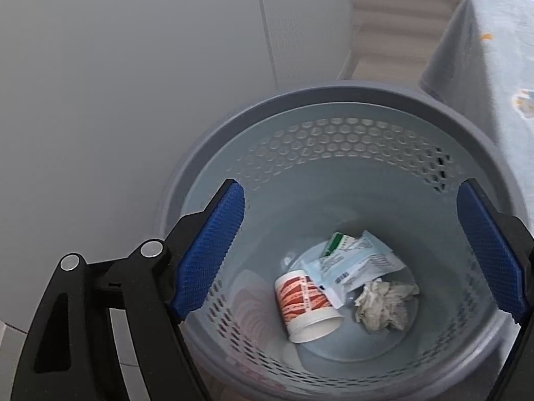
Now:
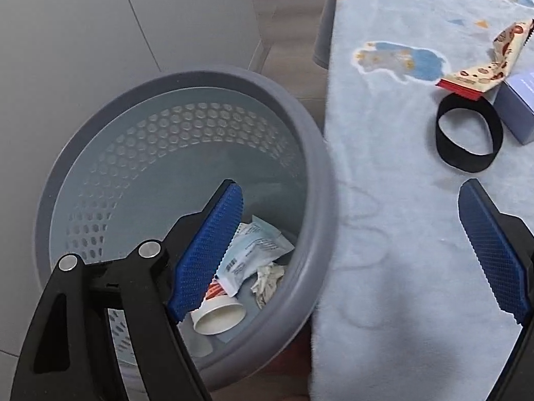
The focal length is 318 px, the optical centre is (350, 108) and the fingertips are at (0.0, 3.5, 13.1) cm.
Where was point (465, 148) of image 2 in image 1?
out of view
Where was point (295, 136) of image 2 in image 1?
[487, 168]
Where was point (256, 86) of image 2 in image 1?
[442, 115]
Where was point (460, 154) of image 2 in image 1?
out of view
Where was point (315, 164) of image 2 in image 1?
[516, 198]
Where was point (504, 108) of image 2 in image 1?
out of view
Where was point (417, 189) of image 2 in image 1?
out of view
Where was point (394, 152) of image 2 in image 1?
out of view
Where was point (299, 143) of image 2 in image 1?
[495, 176]
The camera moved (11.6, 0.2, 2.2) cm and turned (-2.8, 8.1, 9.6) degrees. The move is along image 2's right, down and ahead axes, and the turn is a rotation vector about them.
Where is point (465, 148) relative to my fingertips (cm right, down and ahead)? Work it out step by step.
Same point in image 1: out of view, so can't triangulate
Depth ≈ 21.7 cm
Right of the camera ≈ 8.3 cm
Down from the camera ≈ 2.8 cm
Offset = (right, down, depth) − fingertips = (8.3, 2.8, 21.7) − (0.0, 3.5, 13.1) = (8.3, -0.7, 8.6) cm
Is that point where the fingertips would close? no
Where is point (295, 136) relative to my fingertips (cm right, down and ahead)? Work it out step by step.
Same point in image 1: (487, 168)
Lens distortion: too large to triangulate
Depth ≈ 21.2 cm
Right of the camera = (x − centre x) × depth / focal length = (295 − 350) × 21.2 / 318 = -3.7 cm
Down from the camera = (y − centre y) × depth / focal length = (136 − 108) × 21.2 / 318 = 1.9 cm
Offset = (right, down, depth) − fingertips = (-3.7, 1.9, 21.2) − (0.0, 3.5, 13.1) = (-3.7, -1.6, 8.1) cm
Is that point where the fingertips would close? no
